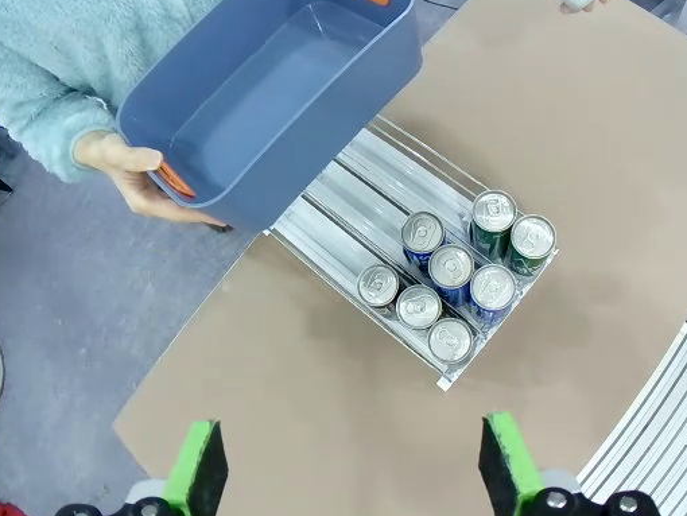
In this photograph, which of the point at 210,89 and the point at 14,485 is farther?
the point at 14,485

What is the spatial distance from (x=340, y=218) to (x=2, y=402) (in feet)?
7.176

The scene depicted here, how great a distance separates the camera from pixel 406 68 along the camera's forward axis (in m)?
0.463

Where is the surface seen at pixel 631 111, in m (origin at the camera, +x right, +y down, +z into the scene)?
(0.459, -0.240, 0.658)

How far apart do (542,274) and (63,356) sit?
1.989m

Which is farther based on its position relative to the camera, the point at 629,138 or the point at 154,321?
the point at 154,321

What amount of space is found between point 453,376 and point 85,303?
180.4 centimetres

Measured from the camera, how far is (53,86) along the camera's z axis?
0.532 meters

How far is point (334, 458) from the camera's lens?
0.646 m

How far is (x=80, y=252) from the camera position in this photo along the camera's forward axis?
198.5cm

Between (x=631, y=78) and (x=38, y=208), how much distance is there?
252.2 centimetres

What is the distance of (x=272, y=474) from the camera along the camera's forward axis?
2.168ft

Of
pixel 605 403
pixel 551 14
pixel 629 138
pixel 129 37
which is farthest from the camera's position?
pixel 551 14

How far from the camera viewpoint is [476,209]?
542 millimetres

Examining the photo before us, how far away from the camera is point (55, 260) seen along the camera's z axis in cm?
201.4

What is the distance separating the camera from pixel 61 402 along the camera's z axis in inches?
71.27

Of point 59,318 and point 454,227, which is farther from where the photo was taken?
point 59,318

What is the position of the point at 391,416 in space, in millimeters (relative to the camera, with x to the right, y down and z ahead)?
(66, 219, 643)

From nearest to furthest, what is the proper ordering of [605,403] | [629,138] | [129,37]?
[129,37], [605,403], [629,138]

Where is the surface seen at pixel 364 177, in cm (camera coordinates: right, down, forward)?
(3.2, -12.4, 73.7)

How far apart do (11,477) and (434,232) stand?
7.822 ft

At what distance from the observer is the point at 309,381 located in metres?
0.683

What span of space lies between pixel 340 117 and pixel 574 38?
545 mm
